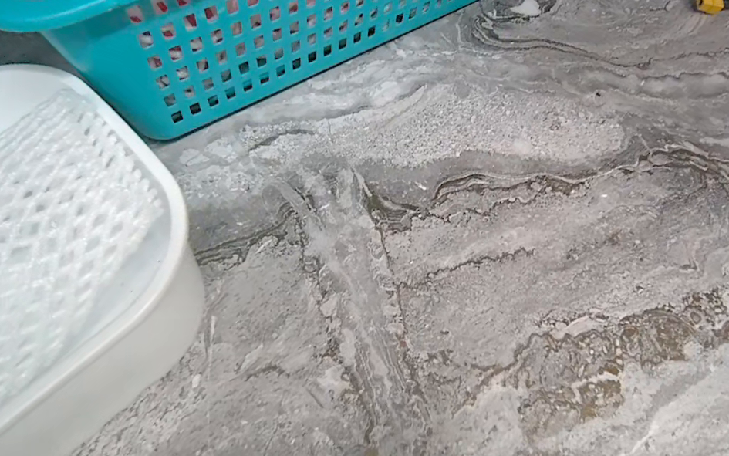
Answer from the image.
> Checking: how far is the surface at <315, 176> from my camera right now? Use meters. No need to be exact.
Approximately 0.30 m.
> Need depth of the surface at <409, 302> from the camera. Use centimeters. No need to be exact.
25 cm, roughly.
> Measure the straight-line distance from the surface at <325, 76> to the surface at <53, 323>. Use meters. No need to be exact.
Estimated: 0.21 m.
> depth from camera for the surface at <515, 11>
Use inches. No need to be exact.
Its depth is about 15 in.
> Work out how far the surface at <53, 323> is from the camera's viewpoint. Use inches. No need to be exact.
The camera is 8 in from the surface at <53, 323>.
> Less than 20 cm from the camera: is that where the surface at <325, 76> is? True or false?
false
